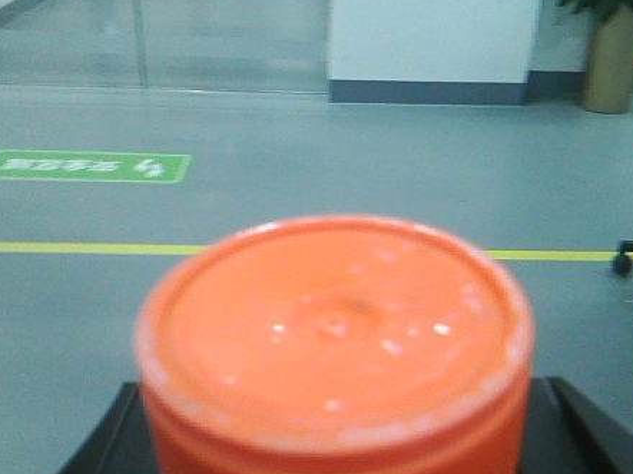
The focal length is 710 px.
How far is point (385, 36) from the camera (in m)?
3.289
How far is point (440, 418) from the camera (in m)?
0.069
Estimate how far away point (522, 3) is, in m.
3.252
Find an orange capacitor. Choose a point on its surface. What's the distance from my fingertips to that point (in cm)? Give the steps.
Where the fingertips would meet: at (334, 410), depth ≈ 12.0 cm
Orange capacitor: at (334, 388), depth ≈ 7.4 cm
Forward = object depth - fingertip depth = 7.4 - 12.0 = -4.6 cm
Right of the fingertips ≈ 0.0 cm
Down from the fingertips ≈ -1.4 cm
Straight-line distance = sqrt(forward^2 + right^2 + down^2) = sqrt((-4.6)^2 + 0.0^2 + (-1.4)^2) = 4.8 cm
